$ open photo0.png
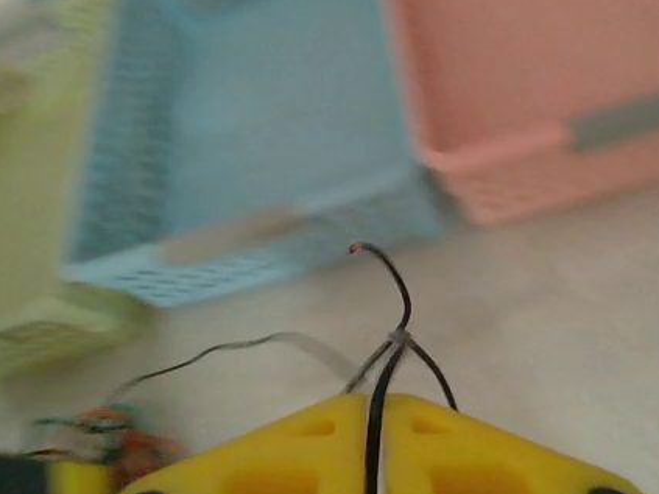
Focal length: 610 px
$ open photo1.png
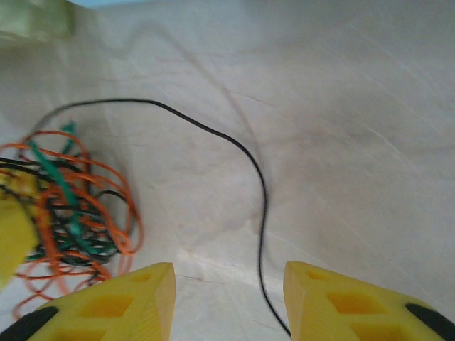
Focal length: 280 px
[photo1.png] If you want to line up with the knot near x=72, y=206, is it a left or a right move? Left, that's it.
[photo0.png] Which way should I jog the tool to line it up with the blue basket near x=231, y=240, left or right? left
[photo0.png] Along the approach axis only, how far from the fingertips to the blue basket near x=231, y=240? 19.1cm along the approach axis.
